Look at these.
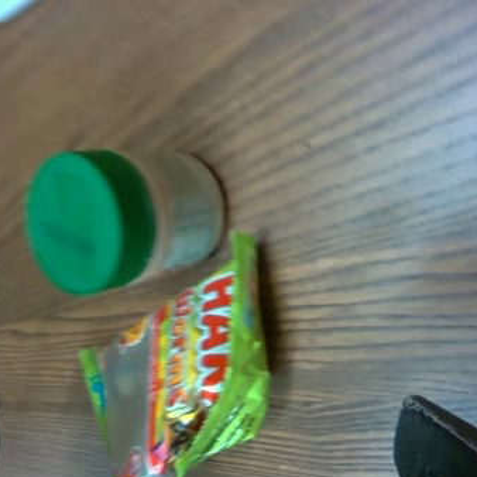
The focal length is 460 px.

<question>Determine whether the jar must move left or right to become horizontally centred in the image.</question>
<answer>right</answer>
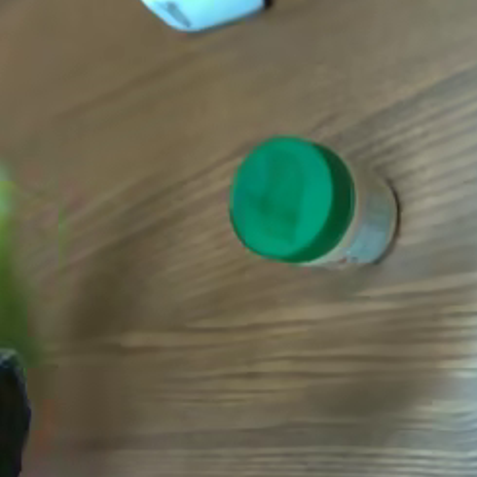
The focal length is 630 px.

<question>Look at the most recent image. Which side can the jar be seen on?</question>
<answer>right</answer>
